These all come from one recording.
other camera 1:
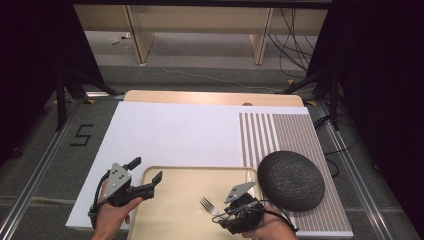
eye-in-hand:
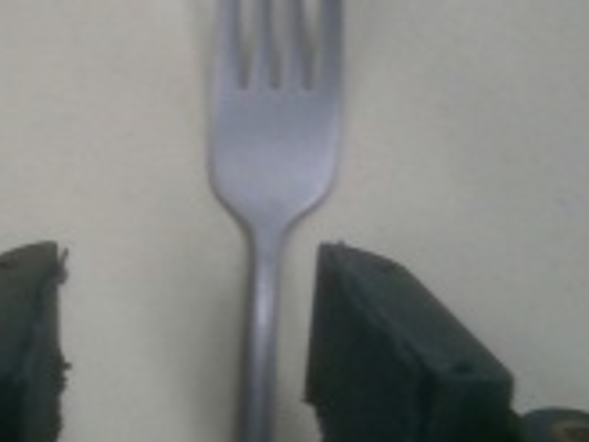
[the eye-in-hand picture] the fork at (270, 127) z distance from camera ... 0.152 m
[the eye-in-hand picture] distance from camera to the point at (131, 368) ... 0.140 m
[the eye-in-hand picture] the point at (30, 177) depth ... 0.149 m
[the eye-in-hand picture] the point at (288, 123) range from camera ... 0.153 m
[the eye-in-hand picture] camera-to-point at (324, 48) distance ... 0.157 m
